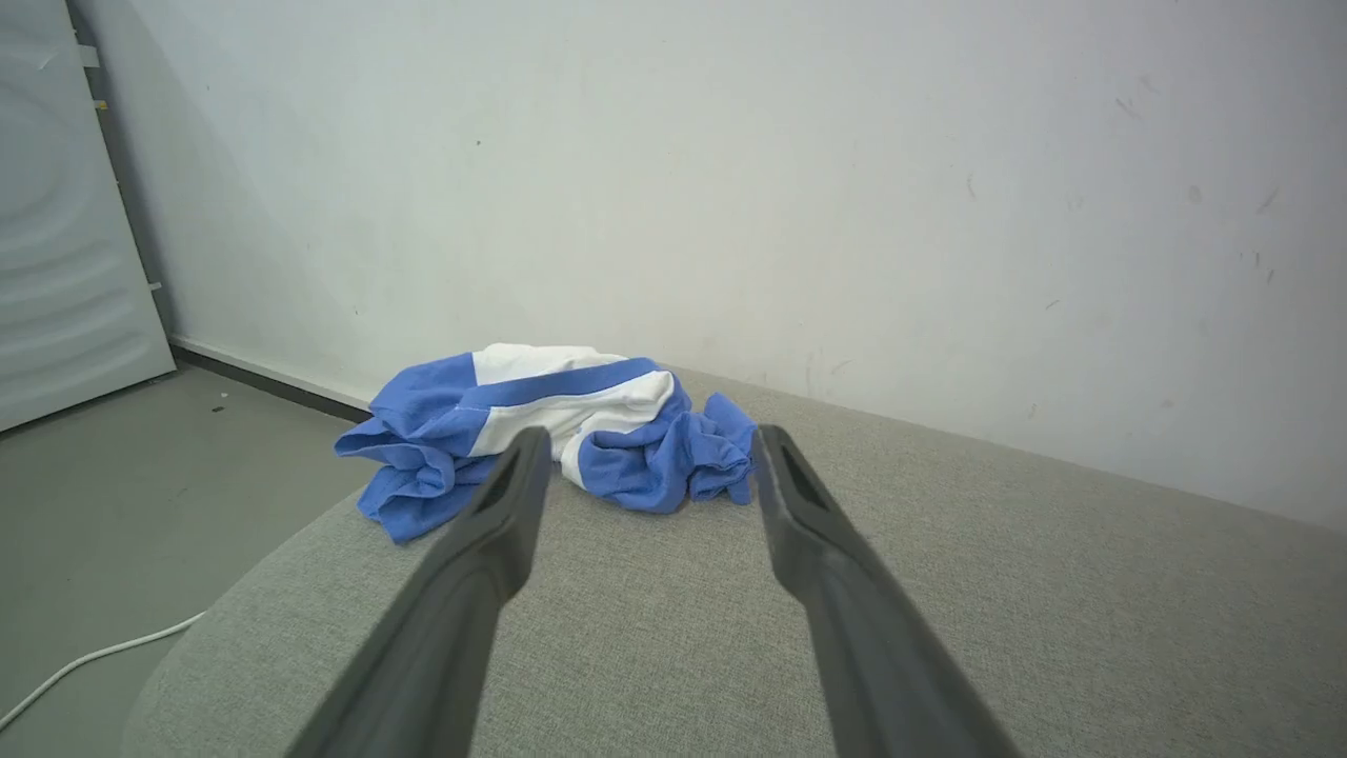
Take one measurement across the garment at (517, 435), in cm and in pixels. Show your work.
Physical span ≈ 29.9 cm
Opposite edges: (341, 455), (741, 410)
Span in the image = √((741 − 341)² + (455 − 410)²) = 403 px
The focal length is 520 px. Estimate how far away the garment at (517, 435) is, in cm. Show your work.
Distance = focal length × physical span ÷ span in the image = 520 × 29.9 ÷ 403 = 38.6 cm
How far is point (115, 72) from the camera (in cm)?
94.8
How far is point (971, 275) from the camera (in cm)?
58.0
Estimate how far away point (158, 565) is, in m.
0.73
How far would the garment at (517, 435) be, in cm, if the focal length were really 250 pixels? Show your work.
Distance = focal length × physical span ÷ span in the image = 250 × 29.9 ÷ 403 = 18.5 cm
